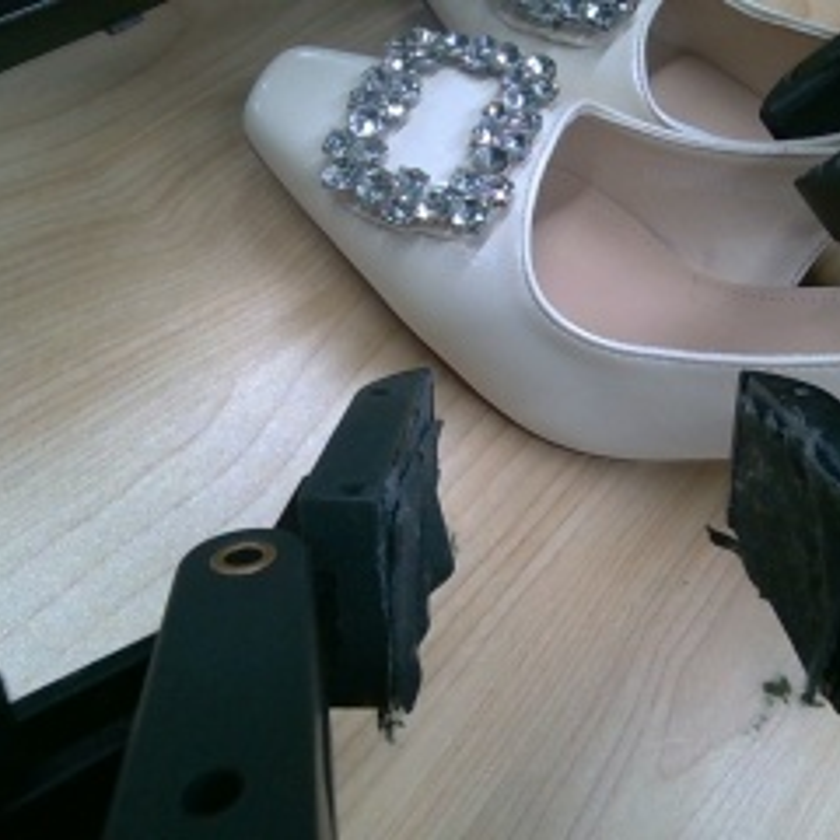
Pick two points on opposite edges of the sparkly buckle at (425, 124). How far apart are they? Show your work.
True span ≈ 4.1 cm
Opposite edges: (350, 91), (517, 164)
Span in the image = √((517 − 350)² + (164 − 91)²) = 182 px
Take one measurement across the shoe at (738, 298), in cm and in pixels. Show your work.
True span ≈ 8.1 cm
Opposite edges: (688, 456), (786, 149)
Span in the image = √((786 − 688)² + (456 − 149)²) = 322 px
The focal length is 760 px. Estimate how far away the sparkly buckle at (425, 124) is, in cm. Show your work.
Distance from the camera = focal length × true span / span in the image = 760 × 4.1 / 182 = 17.1 cm
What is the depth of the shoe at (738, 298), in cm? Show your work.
Distance from the camera = focal length × true span / span in the image = 760 × 8.1 / 322 = 19.1 cm
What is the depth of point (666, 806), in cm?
16.9
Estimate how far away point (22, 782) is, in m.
0.061
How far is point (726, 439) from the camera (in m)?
0.172
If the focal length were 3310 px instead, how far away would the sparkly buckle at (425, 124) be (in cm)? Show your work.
Distance from the camera = focal length × true span / span in the image = 3310 × 4.1 / 182 = 74.6 cm
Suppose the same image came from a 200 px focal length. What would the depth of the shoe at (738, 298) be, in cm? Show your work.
Distance from the camera = focal length × true span / span in the image = 200 × 8.1 / 322 = 5.0 cm
